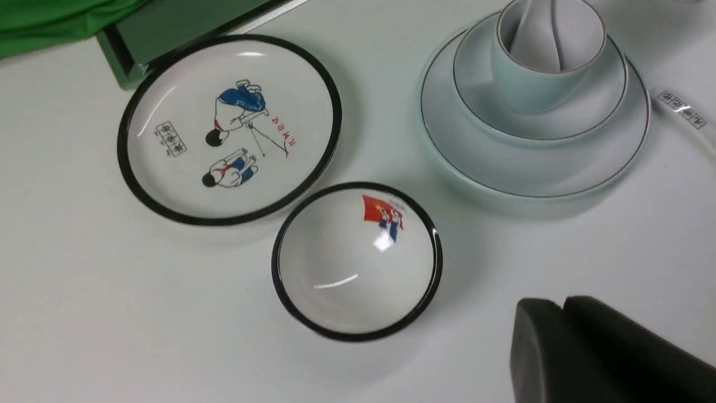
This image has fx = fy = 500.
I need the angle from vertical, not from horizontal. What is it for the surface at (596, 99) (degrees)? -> 39°.
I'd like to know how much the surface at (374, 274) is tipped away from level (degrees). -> 3°.
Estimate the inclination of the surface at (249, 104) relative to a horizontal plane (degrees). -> 1°.
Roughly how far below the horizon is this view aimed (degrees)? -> 65°.
